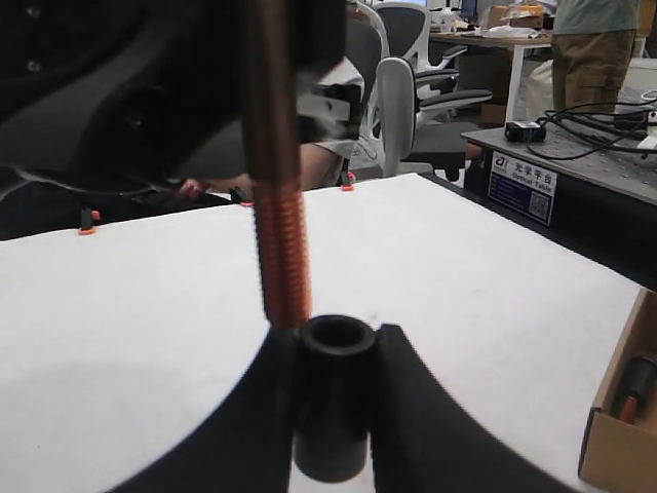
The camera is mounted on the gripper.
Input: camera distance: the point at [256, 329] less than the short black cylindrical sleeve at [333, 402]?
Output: Nope
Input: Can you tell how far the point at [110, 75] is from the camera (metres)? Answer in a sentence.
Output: The distance from the camera to the point at [110, 75] is 0.103 metres.
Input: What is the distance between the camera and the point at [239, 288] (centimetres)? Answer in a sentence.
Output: The range from the camera to the point at [239, 288] is 47.1 centimetres.
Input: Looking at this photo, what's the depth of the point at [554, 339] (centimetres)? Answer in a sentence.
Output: Measured from the camera, the point at [554, 339] is 39.4 centimetres away.
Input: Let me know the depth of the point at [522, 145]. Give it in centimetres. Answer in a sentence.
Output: The distance from the camera to the point at [522, 145] is 69.5 centimetres.
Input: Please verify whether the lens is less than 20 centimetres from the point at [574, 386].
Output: Nope
